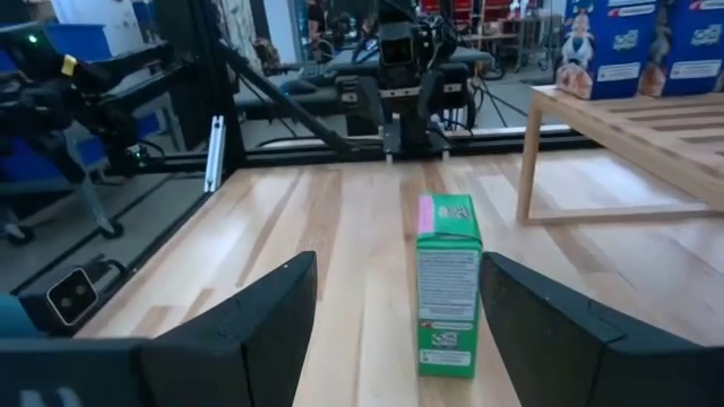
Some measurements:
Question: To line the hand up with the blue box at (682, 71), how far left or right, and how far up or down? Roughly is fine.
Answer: right: 0.25 m, up: 0.05 m

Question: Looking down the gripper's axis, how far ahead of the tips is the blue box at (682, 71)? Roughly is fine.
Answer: 0.23 m

